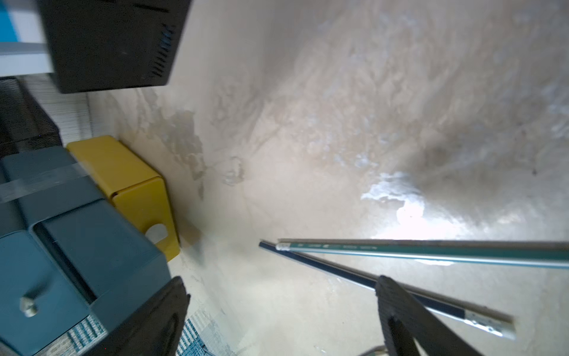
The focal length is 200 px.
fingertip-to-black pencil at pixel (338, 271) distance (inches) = 3.6
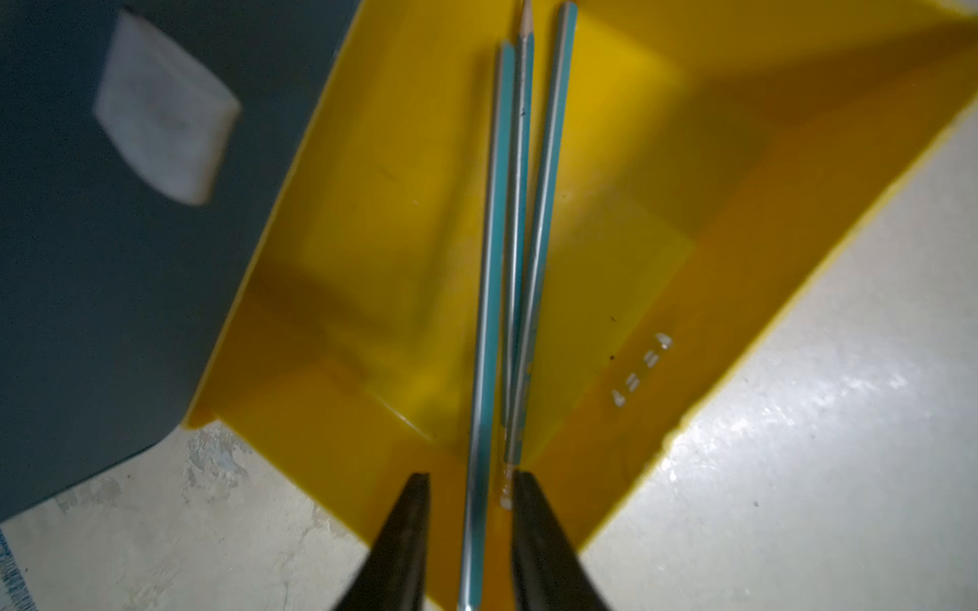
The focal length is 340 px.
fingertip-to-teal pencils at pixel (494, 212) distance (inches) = 3.3
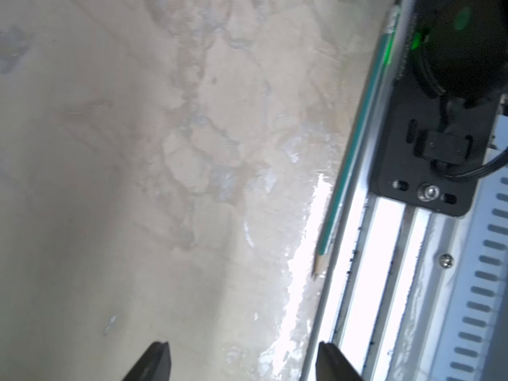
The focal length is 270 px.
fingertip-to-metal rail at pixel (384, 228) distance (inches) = 5.6
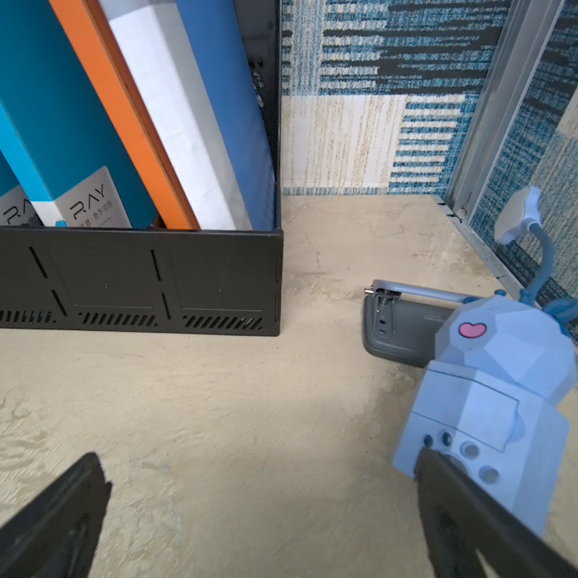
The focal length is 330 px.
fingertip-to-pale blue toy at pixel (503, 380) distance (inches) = 4.8
